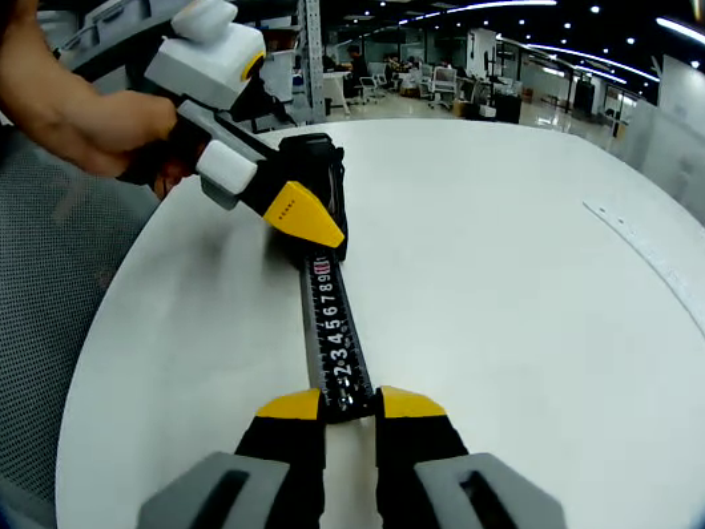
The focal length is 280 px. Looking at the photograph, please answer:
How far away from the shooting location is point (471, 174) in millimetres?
341

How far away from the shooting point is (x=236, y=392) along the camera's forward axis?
5.38 inches

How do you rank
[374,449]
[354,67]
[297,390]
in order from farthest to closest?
[354,67] > [297,390] > [374,449]

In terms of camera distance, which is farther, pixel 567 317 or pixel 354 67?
pixel 354 67

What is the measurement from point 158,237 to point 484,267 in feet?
1.064

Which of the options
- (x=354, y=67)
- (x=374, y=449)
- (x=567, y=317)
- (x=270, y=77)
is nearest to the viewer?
(x=374, y=449)

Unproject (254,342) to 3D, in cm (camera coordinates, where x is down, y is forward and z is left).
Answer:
(4.9, 16.3, 6.1)

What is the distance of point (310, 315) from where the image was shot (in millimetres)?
160

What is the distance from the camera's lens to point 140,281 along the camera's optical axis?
204 mm

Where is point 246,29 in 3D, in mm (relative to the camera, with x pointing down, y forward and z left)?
(-156, 129, 71)

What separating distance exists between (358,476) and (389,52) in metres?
6.660

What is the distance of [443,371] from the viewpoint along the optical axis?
14.4 centimetres

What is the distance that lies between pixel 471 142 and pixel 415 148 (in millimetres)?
133

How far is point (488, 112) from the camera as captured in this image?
363.9cm

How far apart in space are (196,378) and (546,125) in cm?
526.0

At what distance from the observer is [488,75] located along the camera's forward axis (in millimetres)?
4011

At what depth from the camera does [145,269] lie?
0.711 ft

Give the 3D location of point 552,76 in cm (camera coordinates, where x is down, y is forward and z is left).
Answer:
(-381.9, 366.3, -410.7)

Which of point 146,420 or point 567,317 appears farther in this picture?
point 567,317

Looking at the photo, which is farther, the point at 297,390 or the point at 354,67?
the point at 354,67

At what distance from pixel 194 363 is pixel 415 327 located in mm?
141

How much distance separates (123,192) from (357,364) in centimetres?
35.0

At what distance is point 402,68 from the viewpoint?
15.306ft
